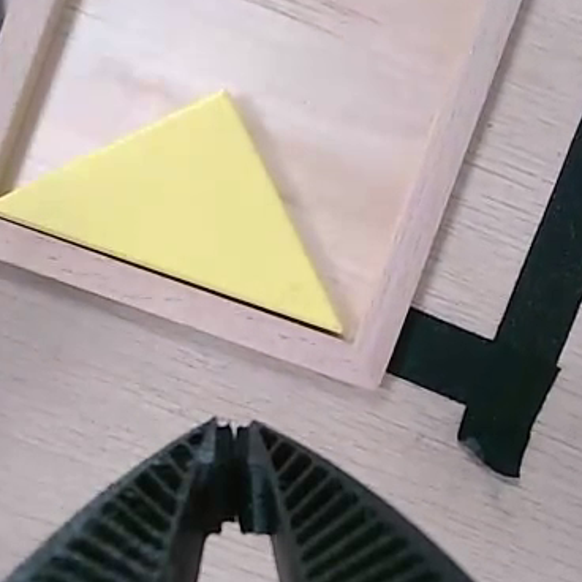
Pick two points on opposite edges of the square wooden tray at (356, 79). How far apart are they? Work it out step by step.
Physical span ≈ 12.1 cm
Edges: (4, 27), (452, 186)
Span in pixels = √((452 - 4)² + (186 - 27)²) = 475 px
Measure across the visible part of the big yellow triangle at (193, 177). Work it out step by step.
Physical span ≈ 4.8 cm
Edges: (161, 273), (223, 93)
Span in pixels = √((223 - 161)² + (273 - 93)²) = 190 px
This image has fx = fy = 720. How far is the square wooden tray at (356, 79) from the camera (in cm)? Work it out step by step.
Distance = focal length · physical span / span in pixels = 720 · 12.1 / 475 = 18.3 cm
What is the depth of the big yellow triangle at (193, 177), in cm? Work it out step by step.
Distance = focal length · physical span / span in pixels = 720 · 4.8 / 190 = 18.2 cm
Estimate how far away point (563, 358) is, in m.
0.195
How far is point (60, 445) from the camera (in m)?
0.193
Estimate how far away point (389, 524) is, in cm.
10.1
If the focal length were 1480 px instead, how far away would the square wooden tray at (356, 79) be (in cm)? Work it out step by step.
Distance = focal length · physical span / span in pixels = 1480 · 12.1 / 475 = 37.7 cm
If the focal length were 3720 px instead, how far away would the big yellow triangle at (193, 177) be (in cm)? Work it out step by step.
Distance = focal length · physical span / span in pixels = 3720 · 4.8 / 190 = 94.0 cm
